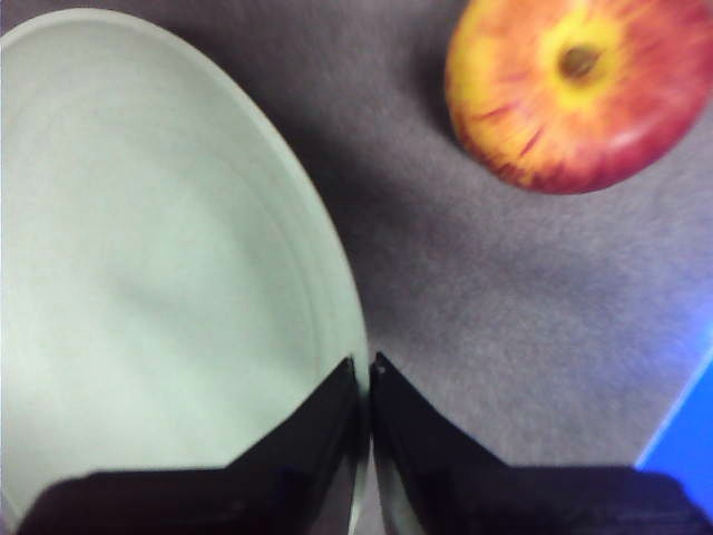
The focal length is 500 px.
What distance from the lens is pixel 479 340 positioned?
190 mm

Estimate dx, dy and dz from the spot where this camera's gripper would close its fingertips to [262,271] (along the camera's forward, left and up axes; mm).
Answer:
(29, 33, 26)

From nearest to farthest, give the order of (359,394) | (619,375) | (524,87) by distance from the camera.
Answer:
1. (359,394)
2. (524,87)
3. (619,375)

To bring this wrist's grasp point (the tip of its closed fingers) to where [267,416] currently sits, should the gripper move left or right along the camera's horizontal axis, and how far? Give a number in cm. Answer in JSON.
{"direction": "left", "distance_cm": 3.2}

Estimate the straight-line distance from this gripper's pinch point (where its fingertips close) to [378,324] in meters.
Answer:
0.06

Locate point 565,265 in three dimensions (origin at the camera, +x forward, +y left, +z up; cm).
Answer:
(18.3, -7.2, 0.1)

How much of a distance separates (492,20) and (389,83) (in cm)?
6.6

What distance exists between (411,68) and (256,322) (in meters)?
0.11

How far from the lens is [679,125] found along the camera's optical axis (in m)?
0.13

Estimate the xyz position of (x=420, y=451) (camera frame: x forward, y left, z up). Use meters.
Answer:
(0.084, -0.009, -0.030)

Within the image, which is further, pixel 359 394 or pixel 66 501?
pixel 359 394

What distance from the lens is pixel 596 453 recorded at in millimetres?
184

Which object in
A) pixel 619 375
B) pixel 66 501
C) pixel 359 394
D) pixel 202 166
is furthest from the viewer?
pixel 619 375

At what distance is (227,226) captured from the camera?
0.16 meters

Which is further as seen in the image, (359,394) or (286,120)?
(286,120)

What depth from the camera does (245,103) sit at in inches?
5.36

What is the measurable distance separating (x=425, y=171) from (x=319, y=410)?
4.59 inches

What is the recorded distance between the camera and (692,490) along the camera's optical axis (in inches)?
7.08

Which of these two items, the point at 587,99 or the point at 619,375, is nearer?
the point at 587,99

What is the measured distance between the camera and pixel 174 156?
16.2 cm

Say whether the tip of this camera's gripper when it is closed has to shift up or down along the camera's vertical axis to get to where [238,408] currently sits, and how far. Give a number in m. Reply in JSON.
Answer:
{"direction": "down", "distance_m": 0.022}

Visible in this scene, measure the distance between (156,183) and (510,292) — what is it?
131 mm

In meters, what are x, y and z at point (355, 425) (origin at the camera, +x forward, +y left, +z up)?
(0.112, 0.002, -0.035)

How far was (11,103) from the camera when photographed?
0.17 meters

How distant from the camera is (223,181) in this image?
0.16 meters

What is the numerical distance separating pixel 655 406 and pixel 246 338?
0.476 ft

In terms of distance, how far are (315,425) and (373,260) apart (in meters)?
0.11
